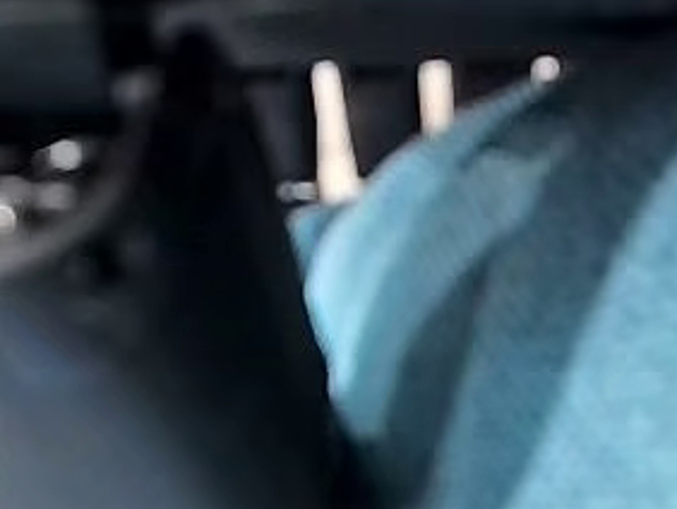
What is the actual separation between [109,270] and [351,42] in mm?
28

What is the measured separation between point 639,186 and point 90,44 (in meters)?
0.047

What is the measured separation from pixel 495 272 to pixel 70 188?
4.1 centimetres

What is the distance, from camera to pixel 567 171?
0.229 feet

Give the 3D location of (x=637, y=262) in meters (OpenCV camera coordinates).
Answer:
(0.028, 0.001, 0.064)

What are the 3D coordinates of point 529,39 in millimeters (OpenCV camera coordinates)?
(17, -20, 63)

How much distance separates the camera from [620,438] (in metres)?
0.065

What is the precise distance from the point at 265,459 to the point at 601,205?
0.131 feet

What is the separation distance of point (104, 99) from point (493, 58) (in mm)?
34

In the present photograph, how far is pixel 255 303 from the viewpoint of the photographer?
66 millimetres

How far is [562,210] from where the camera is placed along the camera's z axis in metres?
0.070

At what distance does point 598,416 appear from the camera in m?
0.067

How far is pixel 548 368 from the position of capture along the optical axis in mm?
72

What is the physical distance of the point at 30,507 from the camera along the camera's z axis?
0.068m

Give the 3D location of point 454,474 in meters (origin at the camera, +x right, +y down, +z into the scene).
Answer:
(0.013, 0.024, 0.078)

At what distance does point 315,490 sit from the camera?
0.079 meters

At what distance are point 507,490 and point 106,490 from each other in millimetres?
37

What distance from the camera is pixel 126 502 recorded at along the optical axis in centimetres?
6.8
